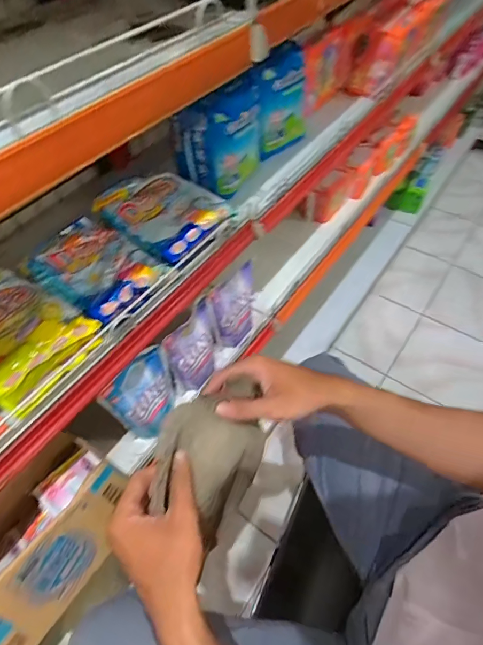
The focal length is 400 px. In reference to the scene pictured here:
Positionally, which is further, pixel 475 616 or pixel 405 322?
pixel 405 322

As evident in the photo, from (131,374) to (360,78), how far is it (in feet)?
2.858

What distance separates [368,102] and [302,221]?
13.23 inches

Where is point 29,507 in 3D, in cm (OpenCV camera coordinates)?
(-33.9, 29.6, 64.4)

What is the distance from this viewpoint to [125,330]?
0.572 m

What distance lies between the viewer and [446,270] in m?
1.509

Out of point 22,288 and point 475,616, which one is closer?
point 475,616

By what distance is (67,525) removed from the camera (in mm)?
514

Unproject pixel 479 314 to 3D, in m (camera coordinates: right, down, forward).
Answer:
(0.879, -0.031, 1.488)

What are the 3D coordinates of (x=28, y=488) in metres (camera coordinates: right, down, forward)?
(-0.340, 0.264, 0.641)

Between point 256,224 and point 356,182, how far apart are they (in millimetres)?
563

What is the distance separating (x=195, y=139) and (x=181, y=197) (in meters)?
0.097

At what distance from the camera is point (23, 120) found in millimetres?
327

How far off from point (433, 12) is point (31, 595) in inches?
71.44

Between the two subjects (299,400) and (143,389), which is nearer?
(299,400)

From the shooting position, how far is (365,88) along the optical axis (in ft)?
3.266

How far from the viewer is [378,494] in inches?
22.72

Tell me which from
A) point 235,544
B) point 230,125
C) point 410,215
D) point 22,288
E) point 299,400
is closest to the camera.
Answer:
point 299,400

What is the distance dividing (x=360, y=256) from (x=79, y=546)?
1435 millimetres

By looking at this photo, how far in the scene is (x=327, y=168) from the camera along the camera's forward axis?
1.047 meters

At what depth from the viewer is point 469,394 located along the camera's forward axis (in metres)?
1.359

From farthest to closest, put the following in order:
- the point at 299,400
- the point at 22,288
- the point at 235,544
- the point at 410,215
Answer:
1. the point at 410,215
2. the point at 235,544
3. the point at 22,288
4. the point at 299,400

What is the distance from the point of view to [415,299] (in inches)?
60.79
